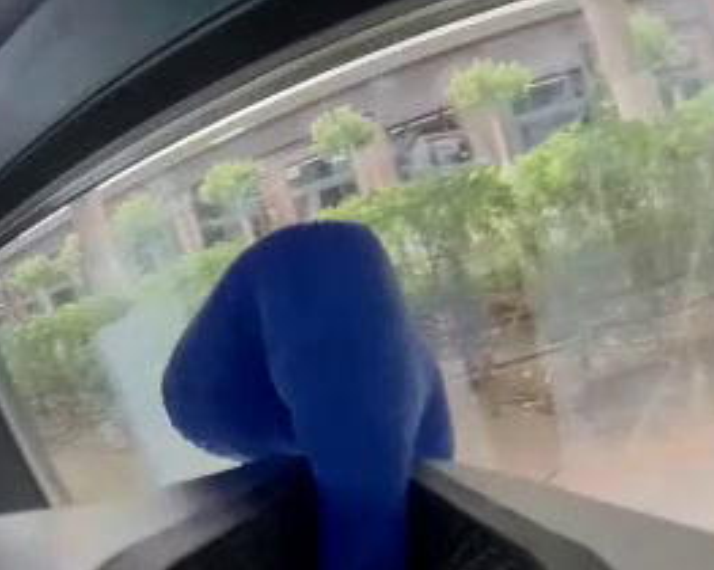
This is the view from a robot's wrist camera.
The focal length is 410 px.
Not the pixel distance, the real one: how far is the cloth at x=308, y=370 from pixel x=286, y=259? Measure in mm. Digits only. 28
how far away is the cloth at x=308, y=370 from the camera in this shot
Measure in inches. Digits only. 3.8
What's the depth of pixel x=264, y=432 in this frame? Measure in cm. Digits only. 10.5
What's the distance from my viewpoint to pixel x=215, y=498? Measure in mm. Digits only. 77
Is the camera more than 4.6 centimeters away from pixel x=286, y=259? Yes
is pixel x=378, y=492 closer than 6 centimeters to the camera No
